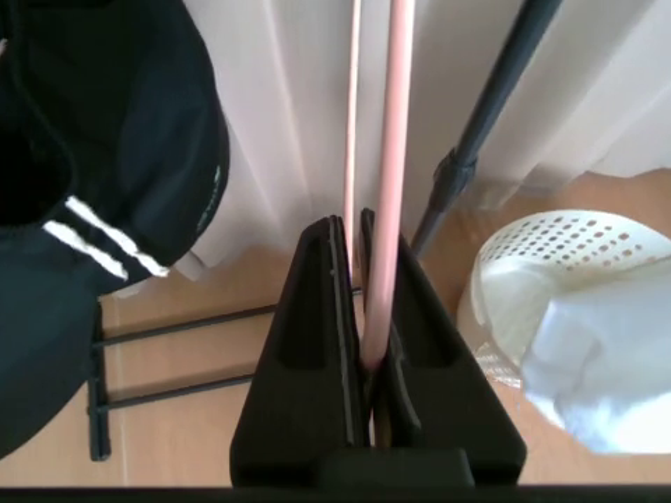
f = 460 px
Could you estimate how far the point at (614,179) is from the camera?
Roughly 136.2 centimetres.
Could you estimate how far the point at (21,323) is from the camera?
Roughly 35.2 centimetres.
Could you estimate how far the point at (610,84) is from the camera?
Roughly 84.9 centimetres.
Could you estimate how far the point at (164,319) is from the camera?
Roughly 123.6 centimetres.
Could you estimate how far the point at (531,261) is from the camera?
Roughly 122.8 centimetres.
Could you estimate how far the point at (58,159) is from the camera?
Roughly 30.1 centimetres.
